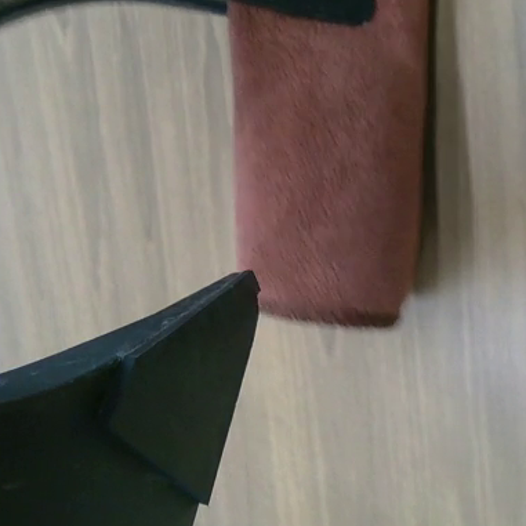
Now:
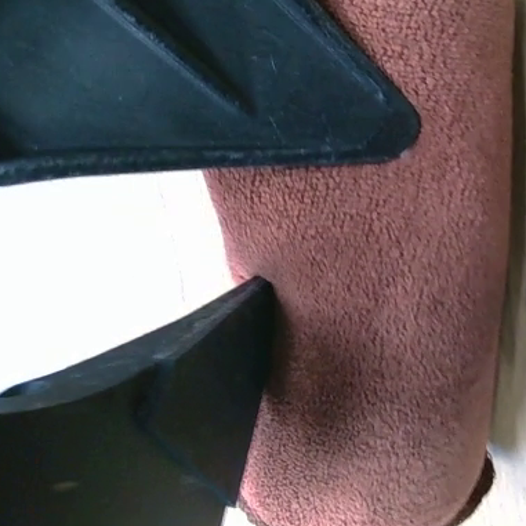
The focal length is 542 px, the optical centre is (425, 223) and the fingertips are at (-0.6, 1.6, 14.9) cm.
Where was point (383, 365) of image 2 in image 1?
[337, 190]
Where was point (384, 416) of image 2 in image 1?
[333, 225]
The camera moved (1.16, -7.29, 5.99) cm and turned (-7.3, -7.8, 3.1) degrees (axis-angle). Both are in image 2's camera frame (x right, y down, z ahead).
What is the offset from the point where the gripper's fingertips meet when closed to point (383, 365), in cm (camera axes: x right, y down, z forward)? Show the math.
In image 1: (337, 190)
Lens distortion: small
With the camera's turn undone = (337, 190) rotated by (7.3, 7.8, -3.1) degrees = (407, 123)
Shift in y = 123 - 365 = -242 px
Pixels from centre = 123 - 223 = -100 px
Depth = (focal length × move down - pixels from centre × move ahead) / shift = (542 × (-7.29) - (-100) × 5.99) / (-242) = (-3951.18 - (-599)) / (-242) = -3352.18 / (-242) = 13.9 cm
Right of the camera = (x - centre x) × depth / focal length = (383 - 425) × 13.9 / 542 = -1.1 cm
Down from the camera = (y - centre y) × depth / focal length = (365 - 223) × 13.9 / 542 = 3.6 cm
From the fingertips = (right, down, depth) - fingertips = (-1.1, 3.6, 13.9) - (-0.6, 1.6, 14.9) = (-0.5, 2.0, -1.0) cm
Between the fingers? yes
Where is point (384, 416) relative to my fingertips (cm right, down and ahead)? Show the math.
In image 1: (333, 225)
Lens distortion: small
With the camera's turn undone = (333, 225) rotated by (7.3, 7.8, -3.1) degrees = (406, 159)
Shift in y = 159 - 416 = -257 px
Pixels from centre = 159 - 223 = -64 px
Depth = (focal length × move down - pixels from centre × move ahead) / shift = (542 × (-7.29) - (-64) × 5.99) / (-257) = (-3951.18 - (-383.36)) / (-257) = -3567.82 / (-257) = 13.9 cm
Right of the camera = (x - centre x) × depth / focal length = (384 - 425) × 13.9 / 542 = -1.1 cm
Down from the camera = (y - centre y) × depth / focal length = (416 - 223) × 13.9 / 542 = 4.9 cm
From the fingertips = (right, down, depth) - fingertips = (-1.1, 4.9, 13.9) - (-0.6, 1.6, 14.9) = (-0.5, 3.3, -1.0) cm
Between the fingers? maybe
